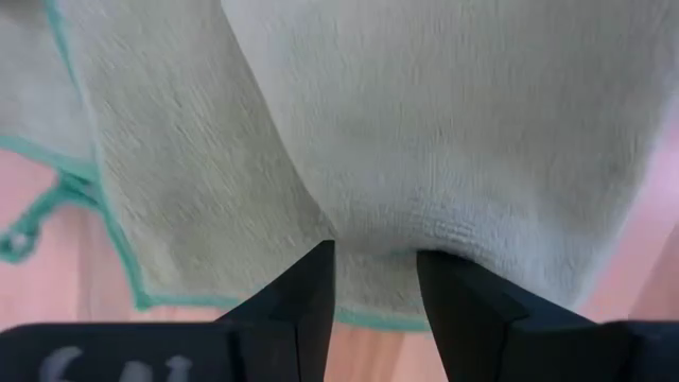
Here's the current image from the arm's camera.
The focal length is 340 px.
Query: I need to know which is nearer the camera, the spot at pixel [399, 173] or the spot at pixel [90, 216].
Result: the spot at pixel [399, 173]
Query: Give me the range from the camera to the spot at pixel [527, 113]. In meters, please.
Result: 0.103m
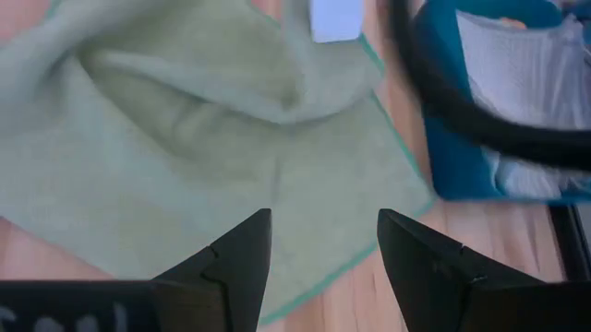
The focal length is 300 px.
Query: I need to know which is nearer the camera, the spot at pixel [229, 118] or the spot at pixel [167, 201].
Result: the spot at pixel [167, 201]
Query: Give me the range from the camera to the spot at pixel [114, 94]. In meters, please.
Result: 0.231m
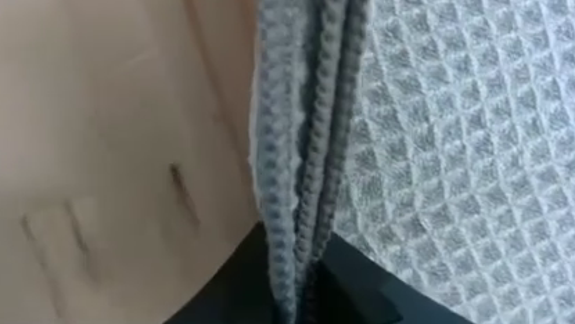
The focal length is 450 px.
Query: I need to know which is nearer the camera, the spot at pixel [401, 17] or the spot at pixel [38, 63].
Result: the spot at pixel [38, 63]
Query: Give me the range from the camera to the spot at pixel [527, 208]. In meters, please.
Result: 0.126m
